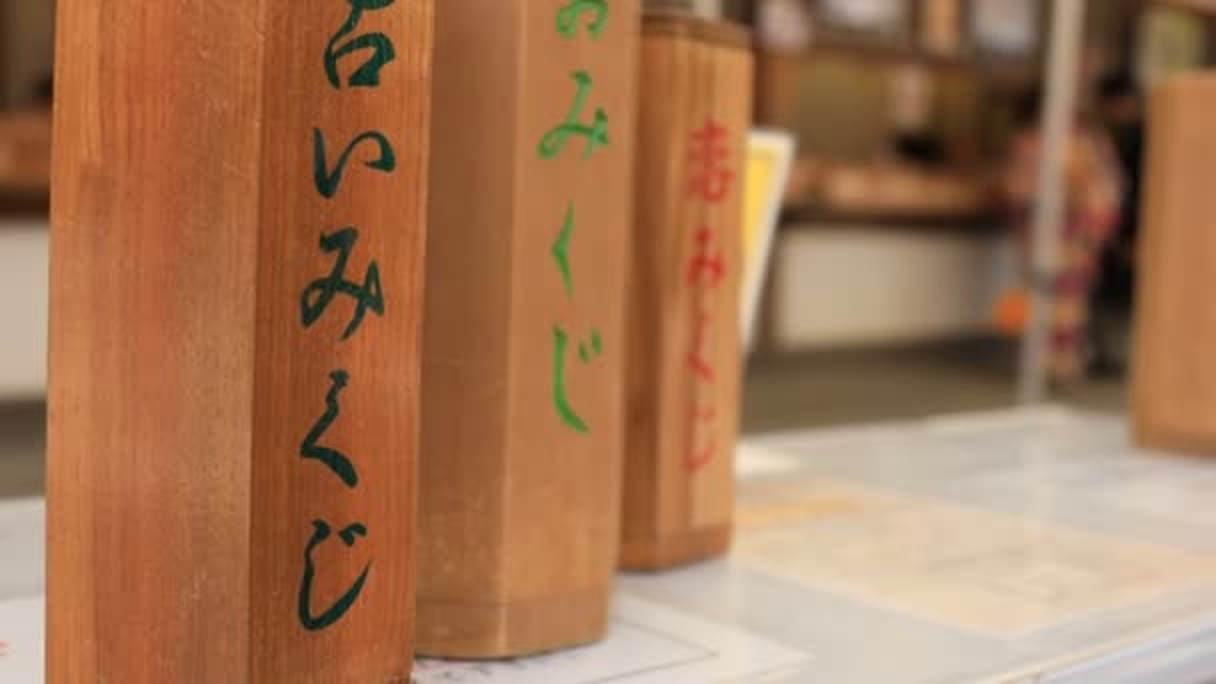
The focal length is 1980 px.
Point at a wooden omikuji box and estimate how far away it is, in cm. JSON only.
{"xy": [687, 293], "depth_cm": 105.8}
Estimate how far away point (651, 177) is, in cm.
104.3
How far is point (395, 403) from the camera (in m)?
0.802
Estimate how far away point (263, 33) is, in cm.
75.1
